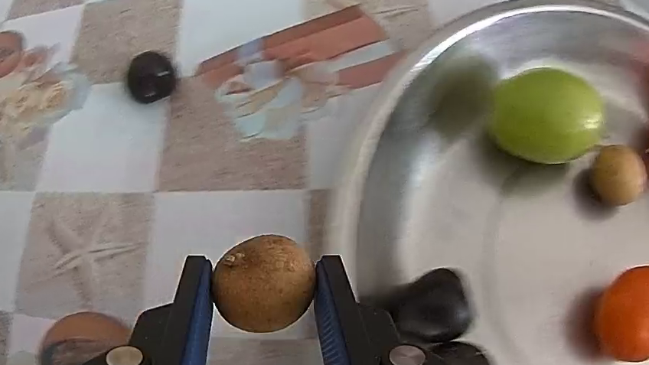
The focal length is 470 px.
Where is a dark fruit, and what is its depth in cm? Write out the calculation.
Location: (151, 77)
Edge pixels: (124, 85), (176, 68)
Size in pixels = sqrt((176 - 124)^2 + (85 - 68)^2) = 55 px
Real size: about 2.6 cm
Distance from the camera = focal length * real size / size in pixels = 470 * 2.6 / 55 = 22.2 cm
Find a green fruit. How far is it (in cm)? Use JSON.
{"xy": [547, 115], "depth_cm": 15.6}
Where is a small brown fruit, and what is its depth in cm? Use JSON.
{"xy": [265, 282], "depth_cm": 10.4}
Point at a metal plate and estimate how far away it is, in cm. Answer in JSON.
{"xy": [529, 275], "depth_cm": 16.0}
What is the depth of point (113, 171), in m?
0.213
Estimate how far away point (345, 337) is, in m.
0.080
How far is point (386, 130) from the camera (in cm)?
16.7
